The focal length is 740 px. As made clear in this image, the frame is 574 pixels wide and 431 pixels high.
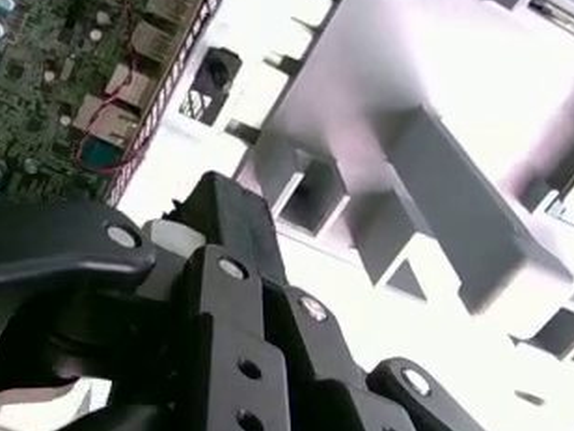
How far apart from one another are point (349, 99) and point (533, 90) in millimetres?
90

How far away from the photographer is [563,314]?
0.437m

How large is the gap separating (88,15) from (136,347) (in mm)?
244

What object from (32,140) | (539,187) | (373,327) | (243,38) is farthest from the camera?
(373,327)

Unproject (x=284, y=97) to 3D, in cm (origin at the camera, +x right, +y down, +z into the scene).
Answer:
(-0.2, -5.7, 37.0)

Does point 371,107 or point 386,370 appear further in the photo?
point 371,107

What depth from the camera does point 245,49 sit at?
7.28 inches

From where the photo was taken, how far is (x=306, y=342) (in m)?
0.114

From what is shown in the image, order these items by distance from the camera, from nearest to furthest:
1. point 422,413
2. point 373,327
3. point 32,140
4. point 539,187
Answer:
point 422,413 → point 32,140 → point 539,187 → point 373,327

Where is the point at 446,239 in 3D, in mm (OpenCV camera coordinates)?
(64, 10, 316)

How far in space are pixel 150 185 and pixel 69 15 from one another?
148mm

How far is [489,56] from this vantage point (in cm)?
37.6

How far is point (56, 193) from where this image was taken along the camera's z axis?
1.176 feet

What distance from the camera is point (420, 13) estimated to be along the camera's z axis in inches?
14.18

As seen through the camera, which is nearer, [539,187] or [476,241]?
[476,241]

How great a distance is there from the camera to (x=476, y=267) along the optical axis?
0.285 meters

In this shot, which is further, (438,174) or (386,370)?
(438,174)

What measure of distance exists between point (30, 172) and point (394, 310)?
0.228 m

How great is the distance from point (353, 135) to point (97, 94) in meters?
0.136

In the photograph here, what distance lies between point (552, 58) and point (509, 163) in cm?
5.5

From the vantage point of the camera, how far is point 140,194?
0.653 feet

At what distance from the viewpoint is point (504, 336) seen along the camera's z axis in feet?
1.561

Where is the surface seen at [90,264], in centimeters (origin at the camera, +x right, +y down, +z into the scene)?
(-2.7, 0.7, 10.1)
